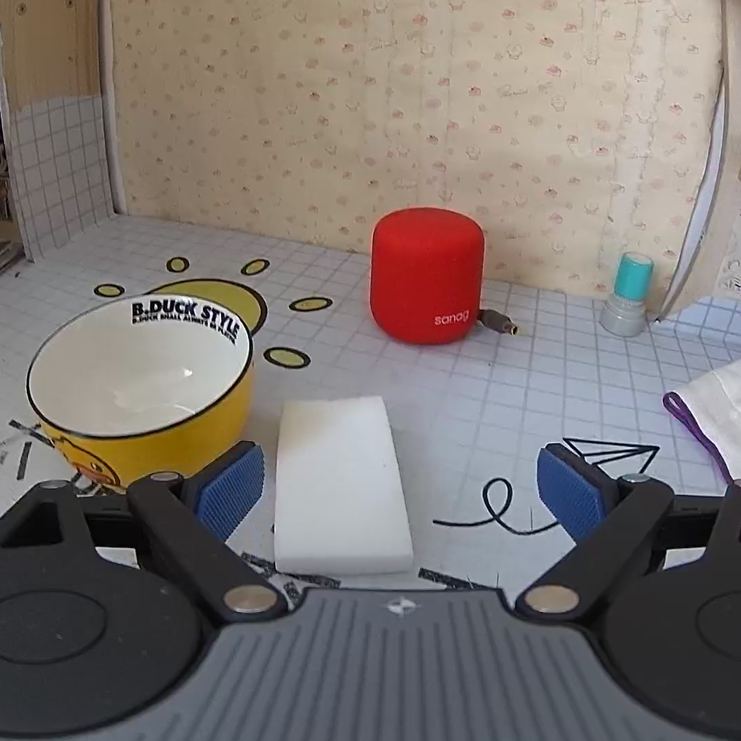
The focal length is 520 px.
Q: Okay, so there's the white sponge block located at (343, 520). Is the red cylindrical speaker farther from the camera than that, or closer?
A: farther
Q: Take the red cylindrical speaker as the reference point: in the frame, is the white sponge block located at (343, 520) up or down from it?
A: down
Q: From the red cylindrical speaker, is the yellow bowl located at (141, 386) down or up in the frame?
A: down
